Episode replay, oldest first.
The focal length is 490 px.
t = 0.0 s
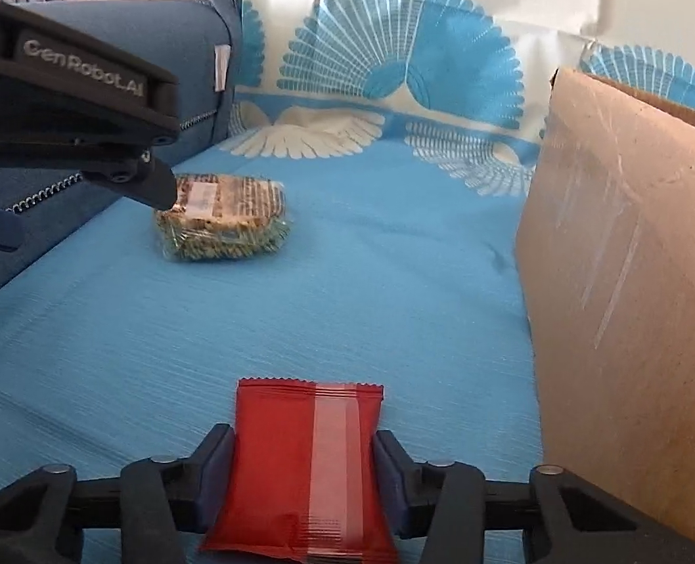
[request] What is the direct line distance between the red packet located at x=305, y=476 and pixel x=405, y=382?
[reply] 8.9 centimetres
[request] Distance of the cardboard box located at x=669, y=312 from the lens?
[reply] 10.1 centimetres
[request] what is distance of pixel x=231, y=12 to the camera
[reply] 49.7 centimetres
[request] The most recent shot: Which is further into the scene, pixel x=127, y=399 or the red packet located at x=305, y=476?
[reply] pixel x=127, y=399
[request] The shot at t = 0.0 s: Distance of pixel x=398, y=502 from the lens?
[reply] 9.2 centimetres
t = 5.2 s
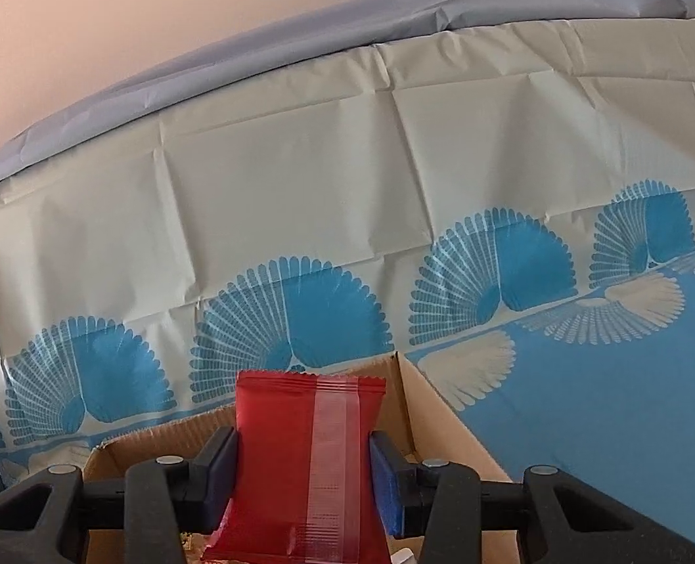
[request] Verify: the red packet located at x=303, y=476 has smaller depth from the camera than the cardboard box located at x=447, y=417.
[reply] yes
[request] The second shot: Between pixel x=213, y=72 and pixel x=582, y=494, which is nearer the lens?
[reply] pixel x=582, y=494
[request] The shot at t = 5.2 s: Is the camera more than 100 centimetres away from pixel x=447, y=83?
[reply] no
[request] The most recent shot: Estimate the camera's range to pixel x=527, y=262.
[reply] 66.6 centimetres
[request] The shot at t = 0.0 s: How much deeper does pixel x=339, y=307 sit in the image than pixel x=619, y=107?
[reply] 9.4 centimetres
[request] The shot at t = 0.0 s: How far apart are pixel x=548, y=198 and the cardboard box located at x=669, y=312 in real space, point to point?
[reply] 16.1 centimetres
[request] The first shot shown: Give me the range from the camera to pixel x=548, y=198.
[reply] 25.1 centimetres
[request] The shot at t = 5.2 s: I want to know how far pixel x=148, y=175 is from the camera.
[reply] 60.0 centimetres
